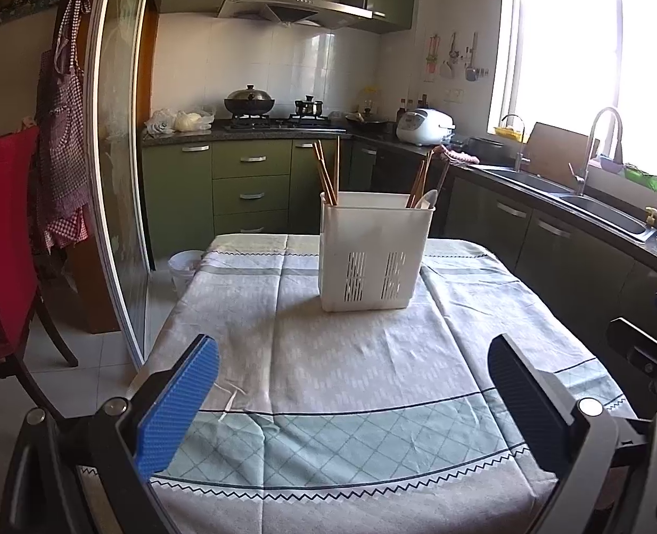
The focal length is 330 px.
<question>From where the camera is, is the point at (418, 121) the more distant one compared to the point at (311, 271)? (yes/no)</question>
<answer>Yes.</answer>
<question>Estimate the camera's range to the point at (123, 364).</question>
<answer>1160 mm.</answer>
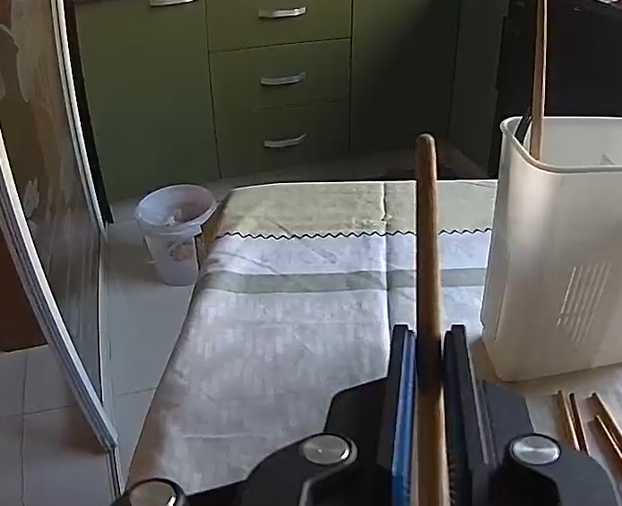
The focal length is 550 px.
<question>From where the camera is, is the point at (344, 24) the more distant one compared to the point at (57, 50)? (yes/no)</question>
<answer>Yes.</answer>
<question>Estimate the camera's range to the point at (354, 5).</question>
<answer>1639 mm.</answer>
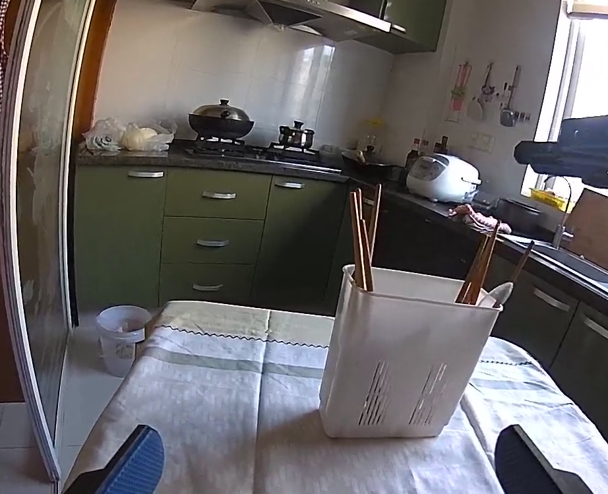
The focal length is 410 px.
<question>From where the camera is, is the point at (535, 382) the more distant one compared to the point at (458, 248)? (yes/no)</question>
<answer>No.</answer>
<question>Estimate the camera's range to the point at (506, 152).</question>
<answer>1766 mm.</answer>
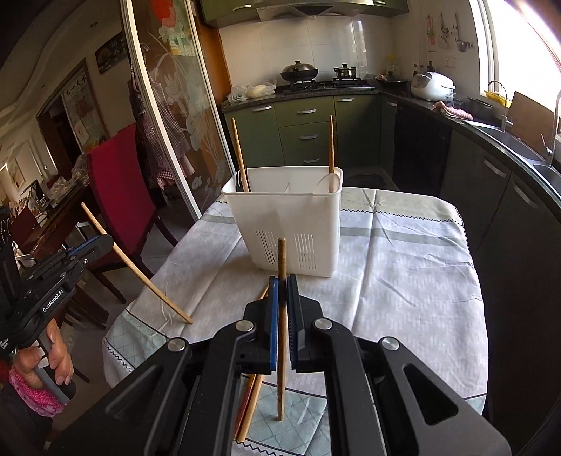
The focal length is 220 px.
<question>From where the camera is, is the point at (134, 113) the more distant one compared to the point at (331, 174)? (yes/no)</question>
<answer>Yes.</answer>
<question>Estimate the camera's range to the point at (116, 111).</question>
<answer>1784 mm.</answer>
